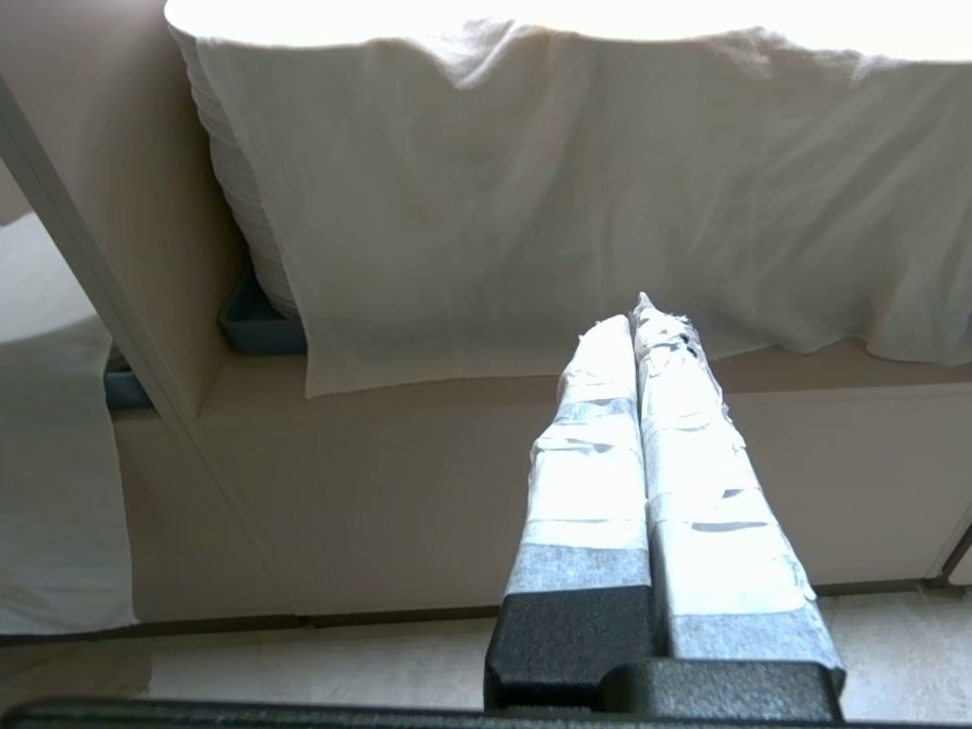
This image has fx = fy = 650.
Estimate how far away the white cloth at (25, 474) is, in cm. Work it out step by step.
Real size ~ 42.5 cm
Endpoints: (15, 222), (32, 633)
Size in the image = sqrt((32 - 15)**2 + (633 - 222)**2) = 411 px
Distance from the camera = focal length * real size / size in the image = 650 * 42.5 / 411 = 67.2 cm
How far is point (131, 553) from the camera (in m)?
0.639
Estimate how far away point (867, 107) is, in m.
0.514
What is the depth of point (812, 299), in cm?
61.0
